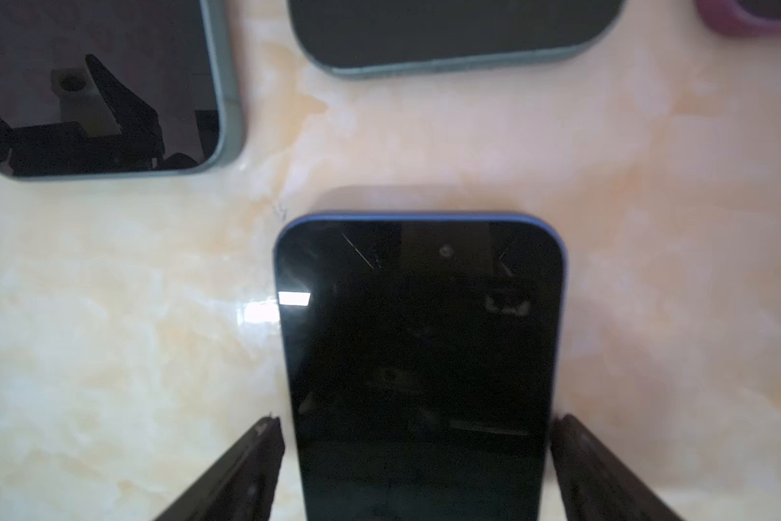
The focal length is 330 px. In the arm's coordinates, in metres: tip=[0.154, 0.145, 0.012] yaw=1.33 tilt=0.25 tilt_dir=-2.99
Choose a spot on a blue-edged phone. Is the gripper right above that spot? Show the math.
Blue-edged phone: at (420, 360)
Going straight down, the gripper lands at: (410, 435)
Error right in the picture ≈ 0.003 m
Error up in the picture ≈ 0.024 m
Picture right, in the arm's axes = (cos(yaw), sin(yaw)) = (cos(1.33), sin(1.33)) = (0.238, 0.971)
Picture up, in the arm's axes = (-sin(yaw), cos(yaw)) = (-0.971, 0.238)
Move = error right * picture right + error up * picture up = 0.003 * (0.238, 0.971) + 0.024 * (-0.971, 0.238) = (-0.023, 0.009) m
New position = tip + move = (0.154, 0.145) + (-0.023, 0.009) = (0.131, 0.154) m
Distance to move = sqrt((-0.023)^2 + 0.009^2) = 0.025 m
Lined up (within 0.02 m)? 0.025 >= 0.02, so no
